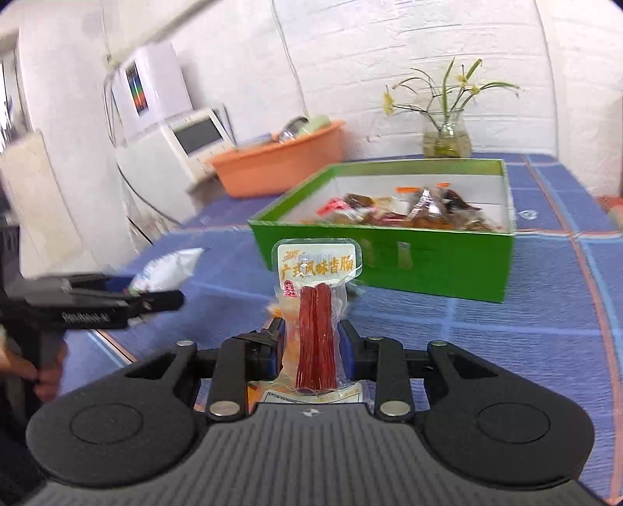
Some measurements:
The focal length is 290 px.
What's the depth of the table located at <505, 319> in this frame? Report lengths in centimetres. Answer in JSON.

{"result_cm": 20.0}

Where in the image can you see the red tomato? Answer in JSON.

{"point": null}

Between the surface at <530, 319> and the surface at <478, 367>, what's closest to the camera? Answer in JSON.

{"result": "surface at <478, 367>"}

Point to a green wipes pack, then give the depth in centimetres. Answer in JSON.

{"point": null, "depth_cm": null}

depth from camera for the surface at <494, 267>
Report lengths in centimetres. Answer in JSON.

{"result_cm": 20.3}

